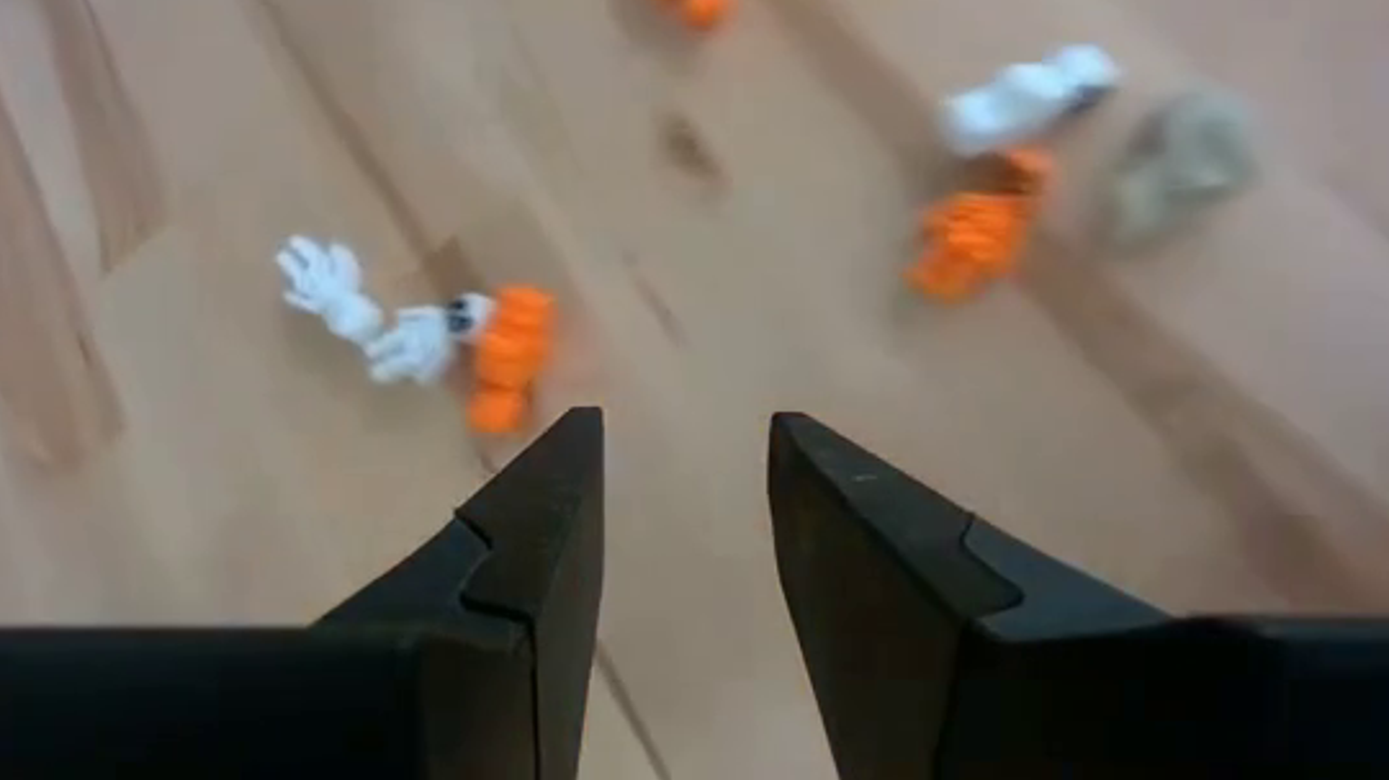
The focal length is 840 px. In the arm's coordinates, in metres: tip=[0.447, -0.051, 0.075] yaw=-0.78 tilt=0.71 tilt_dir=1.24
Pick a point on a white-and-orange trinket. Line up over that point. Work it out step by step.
White-and-orange trinket: pixel (438, 338)
Going straight down, the gripper lands at: (796, 490)
Gap right in the image: about -0.081 m
Gap up in the image: about 0.037 m
Image right, in the arm's axes = (cos(yaw), sin(yaw)) = (cos(-0.78), sin(-0.78)) = (0.711, -0.703)
Image up, in the arm's axes = (-sin(yaw), cos(yaw)) = (0.703, 0.711)
Move = gap right * image right + gap up * image up = -0.081 * (0.711, -0.703) + 0.037 * (0.703, 0.711) = (-0.032, 0.083) m
Goal = tip + move = (0.447, -0.051) + (-0.032, 0.083) = (0.415, 0.032) m
Length of the move = sqrt((-0.032)^2 + 0.083^2) = 0.089 m
Lined up to begin with (within 0.02 m)? 0.089 >= 0.02, so no
